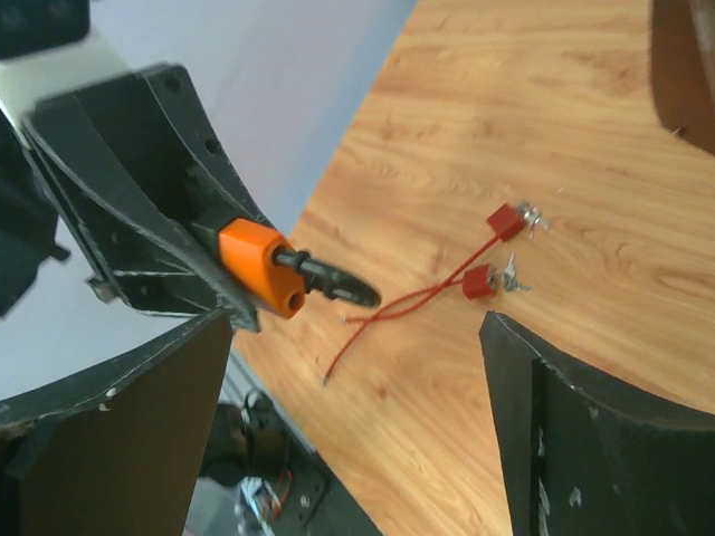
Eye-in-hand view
What depth would a depth sensor at the camera report for point (326, 335)? In cm, please.
67.6cm.
the depth at point (74, 123)? In cm, please.
19.2cm.
Is it point (83, 144) or point (210, 41) that's farther from the camera?
Point (210, 41).
Point (398, 178) further away than point (148, 403)?
Yes.
